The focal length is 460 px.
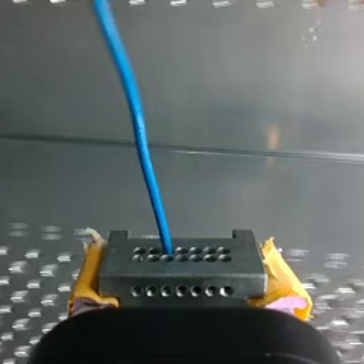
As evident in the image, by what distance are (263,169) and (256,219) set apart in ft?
0.090

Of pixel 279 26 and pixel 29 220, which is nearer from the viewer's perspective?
pixel 279 26

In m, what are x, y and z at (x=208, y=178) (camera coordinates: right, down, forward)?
(0.014, -0.002, 0.239)

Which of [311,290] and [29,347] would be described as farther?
[29,347]

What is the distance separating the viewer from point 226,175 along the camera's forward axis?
23.7 cm

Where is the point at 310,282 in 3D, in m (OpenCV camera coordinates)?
(0.069, 0.055, 0.247)

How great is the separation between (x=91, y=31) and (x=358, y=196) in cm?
15.6

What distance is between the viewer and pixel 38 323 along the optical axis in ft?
0.927

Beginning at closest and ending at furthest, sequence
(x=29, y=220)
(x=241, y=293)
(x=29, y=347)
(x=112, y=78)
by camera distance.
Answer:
(x=241, y=293) < (x=112, y=78) < (x=29, y=220) < (x=29, y=347)

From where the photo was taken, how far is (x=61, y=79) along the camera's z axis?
9.31 inches

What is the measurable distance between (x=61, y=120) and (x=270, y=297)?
0.558 ft

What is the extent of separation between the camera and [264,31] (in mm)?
215

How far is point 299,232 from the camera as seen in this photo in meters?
0.240

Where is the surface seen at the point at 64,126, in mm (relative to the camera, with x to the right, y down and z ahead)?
(-63, -29, 243)

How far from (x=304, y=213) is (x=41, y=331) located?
0.177 meters

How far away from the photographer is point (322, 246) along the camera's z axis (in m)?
0.240

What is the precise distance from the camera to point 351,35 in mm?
210

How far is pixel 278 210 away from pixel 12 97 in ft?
0.499

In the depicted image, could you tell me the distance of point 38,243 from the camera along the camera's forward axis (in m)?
0.267

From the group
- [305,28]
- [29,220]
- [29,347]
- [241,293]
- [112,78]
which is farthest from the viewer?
[29,347]

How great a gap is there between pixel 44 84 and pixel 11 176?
0.187 feet

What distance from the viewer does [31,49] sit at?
0.234 m

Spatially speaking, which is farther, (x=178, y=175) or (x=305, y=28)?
(x=178, y=175)
